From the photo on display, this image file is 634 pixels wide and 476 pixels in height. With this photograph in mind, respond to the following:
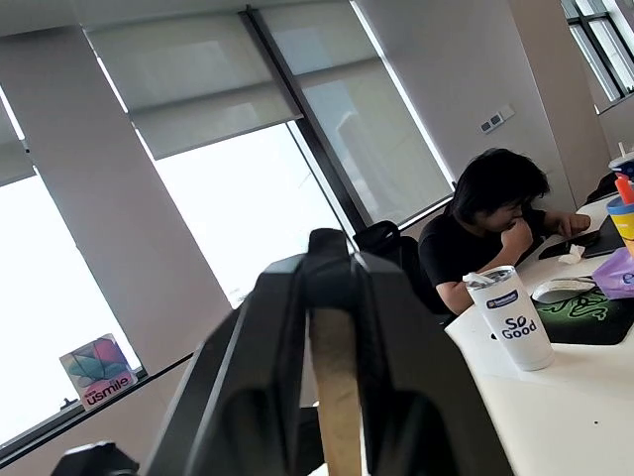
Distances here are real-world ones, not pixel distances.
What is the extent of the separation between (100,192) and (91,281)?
45.9 cm

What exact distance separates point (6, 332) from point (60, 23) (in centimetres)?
157.4

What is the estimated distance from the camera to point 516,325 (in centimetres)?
50.9

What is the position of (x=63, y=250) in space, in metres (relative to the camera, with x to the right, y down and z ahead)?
(-1.326, -0.007, 1.545)

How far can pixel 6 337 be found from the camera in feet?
4.669

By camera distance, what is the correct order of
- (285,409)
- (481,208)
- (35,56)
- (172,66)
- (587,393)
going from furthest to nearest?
(172,66), (35,56), (481,208), (587,393), (285,409)

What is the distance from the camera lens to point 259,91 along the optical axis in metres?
2.093

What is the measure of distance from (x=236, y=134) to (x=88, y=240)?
1.062m

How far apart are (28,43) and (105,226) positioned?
100.2 cm

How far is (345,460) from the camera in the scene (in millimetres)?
91

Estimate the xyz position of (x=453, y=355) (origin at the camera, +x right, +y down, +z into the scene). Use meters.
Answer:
(0.027, 0.021, 0.062)

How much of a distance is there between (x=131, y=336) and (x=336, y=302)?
1.744 meters

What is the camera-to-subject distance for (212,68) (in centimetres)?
198.6

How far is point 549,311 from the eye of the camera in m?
0.654

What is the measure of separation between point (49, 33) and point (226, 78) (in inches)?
36.23

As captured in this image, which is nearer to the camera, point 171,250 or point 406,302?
point 406,302

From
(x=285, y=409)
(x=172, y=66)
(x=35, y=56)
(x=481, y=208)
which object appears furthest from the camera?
(x=172, y=66)

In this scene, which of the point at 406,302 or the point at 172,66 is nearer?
the point at 406,302

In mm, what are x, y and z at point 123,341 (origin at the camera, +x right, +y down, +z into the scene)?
(-997, 450, 1513)

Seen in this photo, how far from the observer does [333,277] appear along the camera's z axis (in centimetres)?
8.4

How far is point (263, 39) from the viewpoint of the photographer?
2159 millimetres

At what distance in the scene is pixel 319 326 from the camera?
0.085m

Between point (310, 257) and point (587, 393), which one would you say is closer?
point (310, 257)
